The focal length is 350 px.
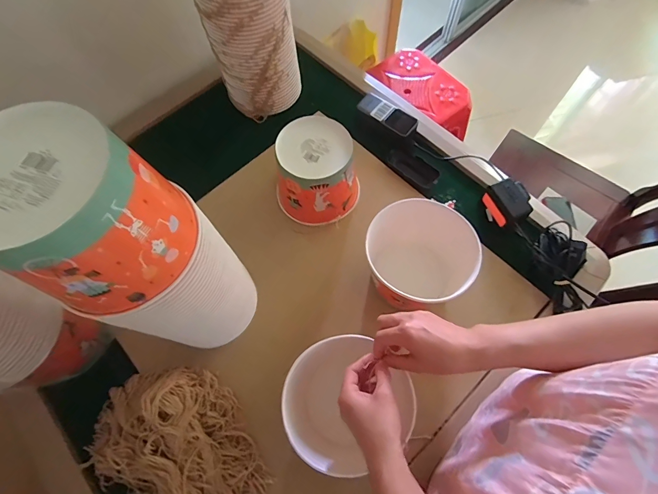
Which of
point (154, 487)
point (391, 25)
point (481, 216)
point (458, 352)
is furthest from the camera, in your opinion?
point (391, 25)

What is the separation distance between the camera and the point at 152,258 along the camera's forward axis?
0.318 m

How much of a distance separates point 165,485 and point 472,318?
529 millimetres

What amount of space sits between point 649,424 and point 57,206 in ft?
1.460

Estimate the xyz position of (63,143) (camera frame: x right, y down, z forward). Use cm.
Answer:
(-20.6, -8.0, 27.3)

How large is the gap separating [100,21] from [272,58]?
0.411 meters

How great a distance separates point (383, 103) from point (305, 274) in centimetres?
39.8

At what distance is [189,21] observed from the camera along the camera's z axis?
2.573ft

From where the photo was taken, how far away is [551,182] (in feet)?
3.710

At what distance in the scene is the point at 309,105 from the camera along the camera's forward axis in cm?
83.5

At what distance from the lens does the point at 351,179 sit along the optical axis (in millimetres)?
621

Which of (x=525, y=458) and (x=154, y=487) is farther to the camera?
(x=154, y=487)

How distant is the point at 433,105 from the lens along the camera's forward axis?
1005 millimetres

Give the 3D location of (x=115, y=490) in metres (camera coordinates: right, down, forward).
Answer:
(-0.323, 0.369, 0.533)

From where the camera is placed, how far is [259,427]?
55.8 centimetres

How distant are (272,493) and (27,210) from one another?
49.2cm

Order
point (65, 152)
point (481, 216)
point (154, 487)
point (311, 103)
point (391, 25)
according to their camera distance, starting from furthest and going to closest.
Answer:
1. point (391, 25)
2. point (311, 103)
3. point (481, 216)
4. point (154, 487)
5. point (65, 152)

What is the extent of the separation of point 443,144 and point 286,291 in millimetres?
450

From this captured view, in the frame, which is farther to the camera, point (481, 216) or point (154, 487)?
point (481, 216)

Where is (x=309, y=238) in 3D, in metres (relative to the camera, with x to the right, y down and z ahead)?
(-0.038, -0.017, 0.692)

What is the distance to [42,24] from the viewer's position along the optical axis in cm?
73.1

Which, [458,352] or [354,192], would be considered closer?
[458,352]

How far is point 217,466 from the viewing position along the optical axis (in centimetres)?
50.3
